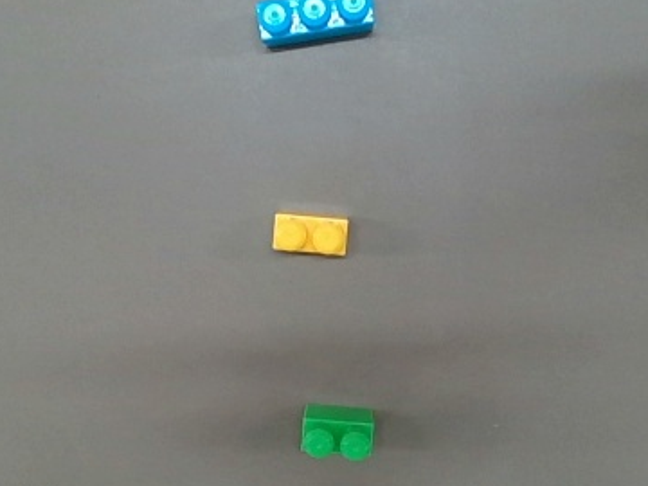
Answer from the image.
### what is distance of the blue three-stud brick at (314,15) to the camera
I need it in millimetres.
566

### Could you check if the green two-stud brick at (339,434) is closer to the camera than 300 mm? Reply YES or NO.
NO

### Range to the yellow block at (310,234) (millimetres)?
594

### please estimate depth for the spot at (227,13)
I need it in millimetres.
604

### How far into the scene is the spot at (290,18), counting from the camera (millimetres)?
569

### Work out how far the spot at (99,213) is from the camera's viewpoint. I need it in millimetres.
631

